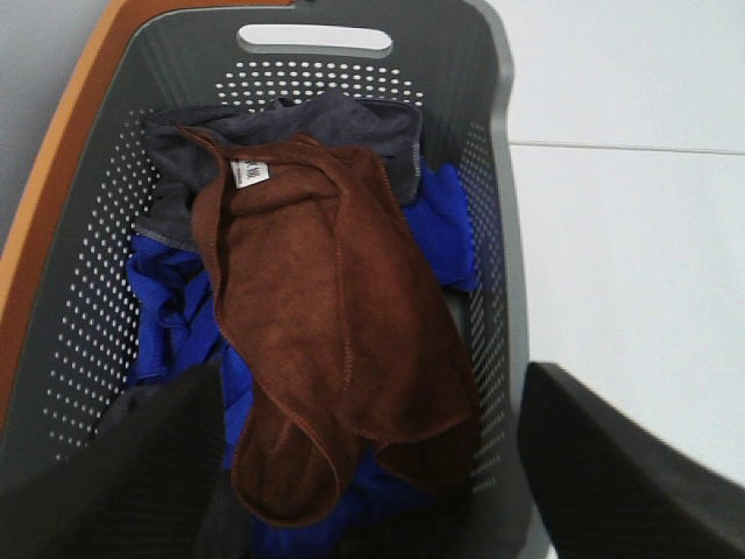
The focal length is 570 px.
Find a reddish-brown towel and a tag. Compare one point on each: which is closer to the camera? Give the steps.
Reddish-brown towel: pixel (330, 303), depth ≈ 35.1 cm
Tag: pixel (249, 174), depth ≈ 42.3 cm
Compare the depths: 35.1 < 42.3
Closer to the camera: reddish-brown towel
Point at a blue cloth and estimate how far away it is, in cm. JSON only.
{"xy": [438, 220], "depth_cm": 44.1}
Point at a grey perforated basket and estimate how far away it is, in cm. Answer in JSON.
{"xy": [154, 57], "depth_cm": 42.0}
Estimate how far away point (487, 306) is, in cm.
37.5
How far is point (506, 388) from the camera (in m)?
0.302
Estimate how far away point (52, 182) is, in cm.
32.3
